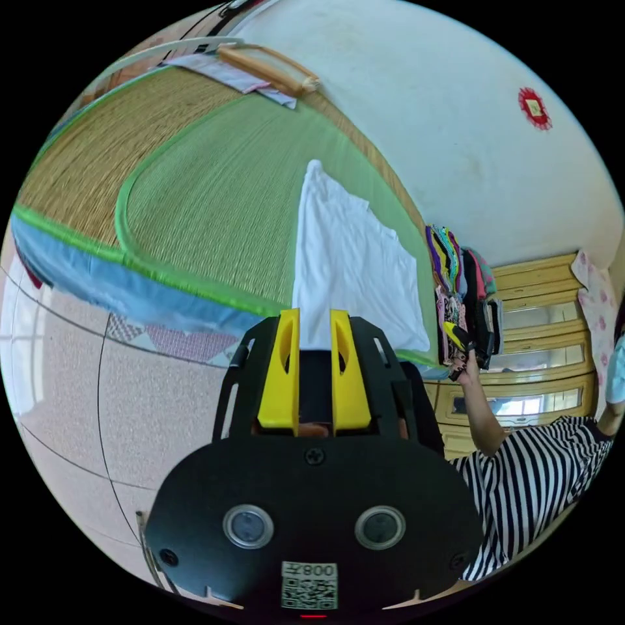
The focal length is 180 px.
between the spot at x=461, y=409 and the spot at x=458, y=198 which is further from camera
My answer is the spot at x=461, y=409.
Given the spot at x=360, y=280 and the spot at x=422, y=183, return the one closer to the camera.
The spot at x=360, y=280 is closest.
i need the depth for the spot at x=157, y=308
Measure in m.
I'd estimate 0.20 metres.
Is the spot at x=153, y=342 set back farther from the camera than the spot at x=342, y=206?
Yes.
